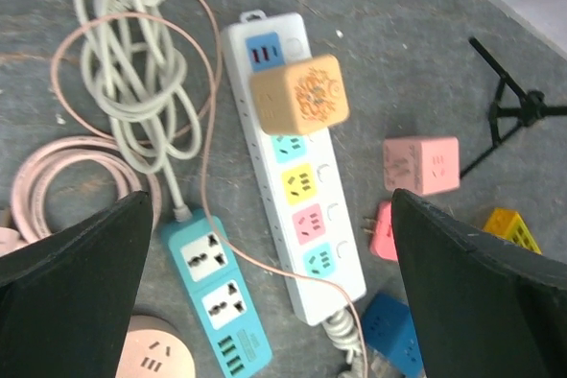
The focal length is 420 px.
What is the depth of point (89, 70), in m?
0.321
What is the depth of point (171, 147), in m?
0.344
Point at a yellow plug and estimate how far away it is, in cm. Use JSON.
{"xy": [297, 89], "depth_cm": 31.7}
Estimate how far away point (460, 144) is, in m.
0.554
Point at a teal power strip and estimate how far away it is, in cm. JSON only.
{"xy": [204, 262], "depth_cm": 35.3}
